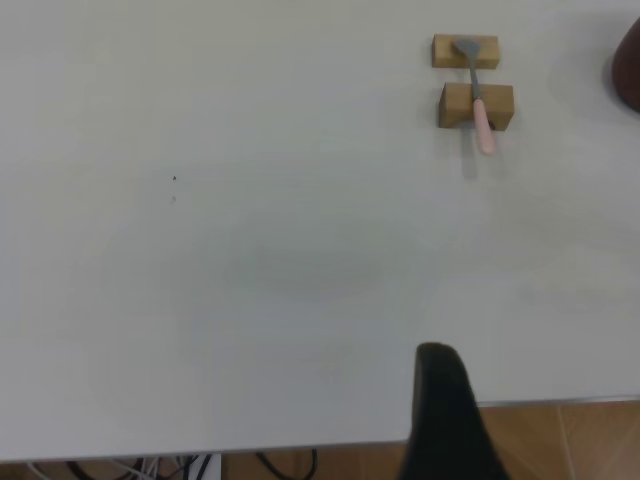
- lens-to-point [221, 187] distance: 540 mm
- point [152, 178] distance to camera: 544 mm
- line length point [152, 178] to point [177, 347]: 159 mm
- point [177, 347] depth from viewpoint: 477 mm
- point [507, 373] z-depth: 468 mm
